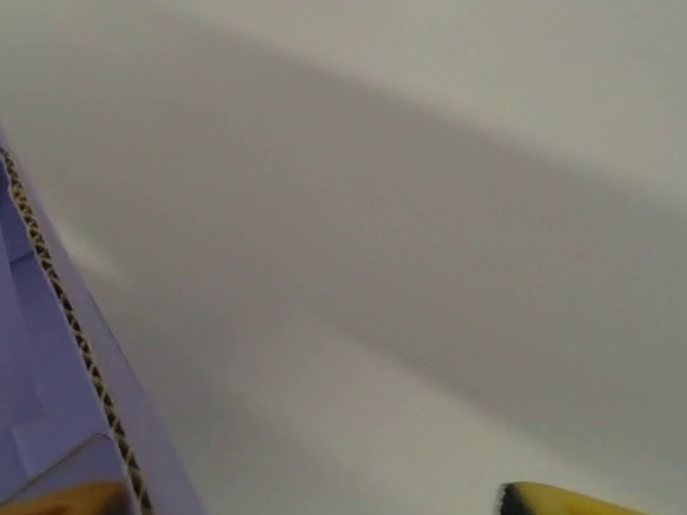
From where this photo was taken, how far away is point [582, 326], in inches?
Depth: 11.2 inches.
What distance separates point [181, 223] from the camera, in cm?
Somewhere near 33.2 centimetres.
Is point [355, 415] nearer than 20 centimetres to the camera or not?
no
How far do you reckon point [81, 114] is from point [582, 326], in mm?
Close to 292 millimetres.
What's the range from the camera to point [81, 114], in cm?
The depth is 37.2 centimetres.
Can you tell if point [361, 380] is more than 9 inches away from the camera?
yes
